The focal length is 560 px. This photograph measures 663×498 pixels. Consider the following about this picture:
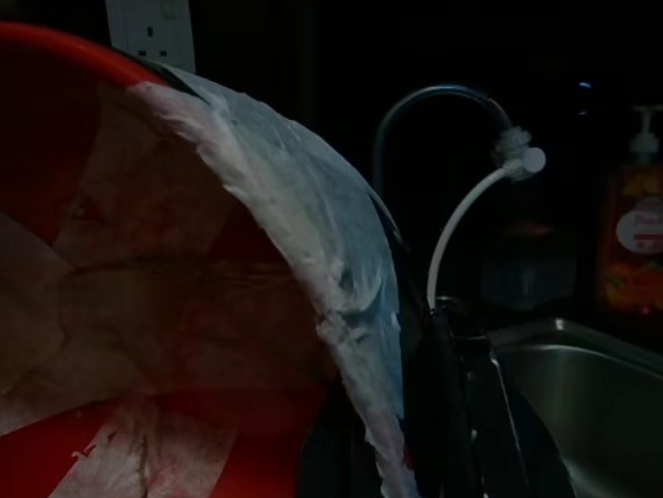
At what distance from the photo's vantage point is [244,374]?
14.8 cm

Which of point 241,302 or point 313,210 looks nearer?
point 313,210

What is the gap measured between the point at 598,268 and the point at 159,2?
0.615 m

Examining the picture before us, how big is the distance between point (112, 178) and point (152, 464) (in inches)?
3.03

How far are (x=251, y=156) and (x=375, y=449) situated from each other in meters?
0.037

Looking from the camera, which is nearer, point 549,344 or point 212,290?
point 212,290

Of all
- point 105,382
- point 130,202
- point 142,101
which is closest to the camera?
point 142,101

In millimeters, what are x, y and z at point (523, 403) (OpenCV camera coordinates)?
(27, 22, 77)

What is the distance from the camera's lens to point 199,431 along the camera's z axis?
153 millimetres

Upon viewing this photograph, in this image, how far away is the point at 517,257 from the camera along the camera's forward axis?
2.417 feet

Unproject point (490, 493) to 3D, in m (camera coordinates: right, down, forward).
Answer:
(0.018, 0.027, 0.062)

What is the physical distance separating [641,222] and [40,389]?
0.709 metres

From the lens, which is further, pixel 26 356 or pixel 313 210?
pixel 26 356

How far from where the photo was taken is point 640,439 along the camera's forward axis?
2.073ft

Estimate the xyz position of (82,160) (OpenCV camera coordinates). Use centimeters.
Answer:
(-4.9, -1.7, 11.2)

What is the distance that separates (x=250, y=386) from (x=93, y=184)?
0.064 meters

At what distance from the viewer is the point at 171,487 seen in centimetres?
14.4

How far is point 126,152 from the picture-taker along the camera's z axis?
0.366 ft

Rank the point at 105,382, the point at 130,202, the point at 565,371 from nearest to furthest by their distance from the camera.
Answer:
the point at 130,202 < the point at 105,382 < the point at 565,371

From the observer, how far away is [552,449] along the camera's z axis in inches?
2.87

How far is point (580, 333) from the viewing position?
0.720 meters

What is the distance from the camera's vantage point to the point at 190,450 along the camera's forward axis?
0.150m
